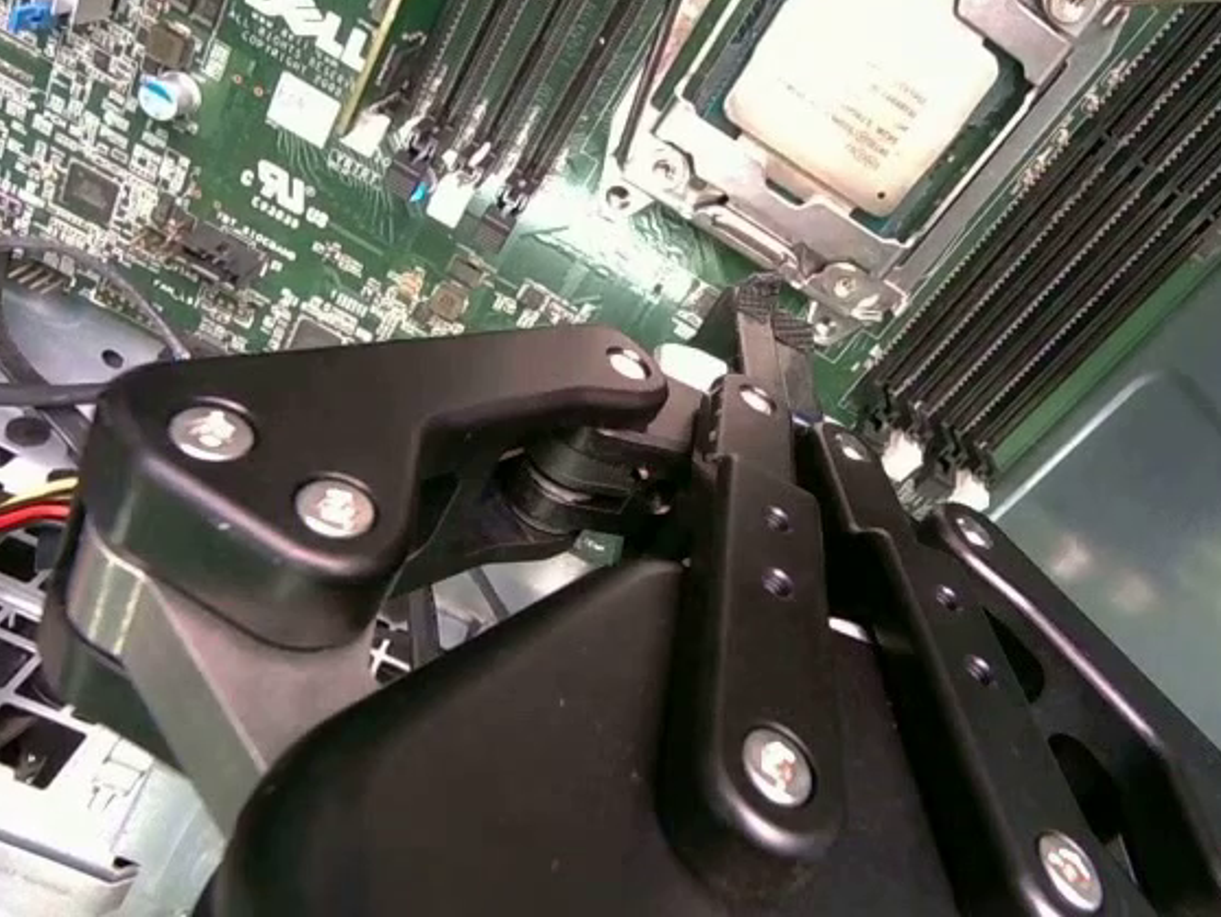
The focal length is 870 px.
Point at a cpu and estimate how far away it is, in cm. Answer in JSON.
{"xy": [865, 73], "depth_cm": 16.7}
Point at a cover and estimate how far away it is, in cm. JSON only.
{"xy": [1040, 18], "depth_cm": 16.3}
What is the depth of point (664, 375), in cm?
12.3
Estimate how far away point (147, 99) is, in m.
0.18
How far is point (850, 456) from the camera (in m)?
0.13
